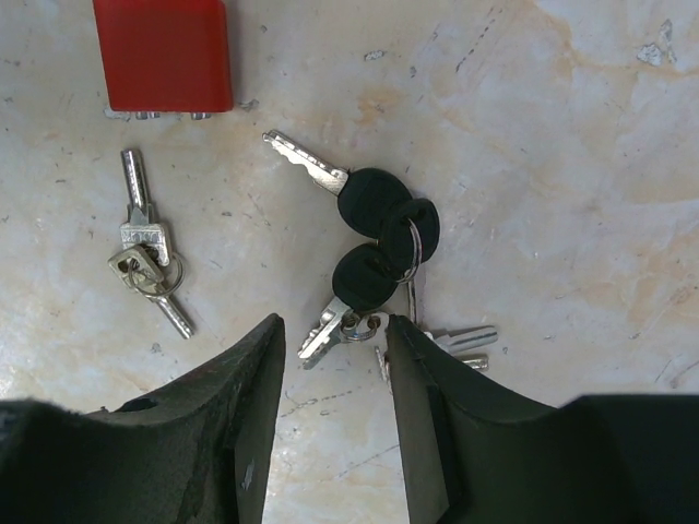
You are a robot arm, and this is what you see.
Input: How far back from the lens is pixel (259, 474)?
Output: 10.3 cm
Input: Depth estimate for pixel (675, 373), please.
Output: 17.1 cm
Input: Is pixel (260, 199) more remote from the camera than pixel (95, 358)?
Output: no
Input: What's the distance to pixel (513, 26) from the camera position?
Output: 12.9 cm
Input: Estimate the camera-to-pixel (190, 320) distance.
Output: 16.6 cm
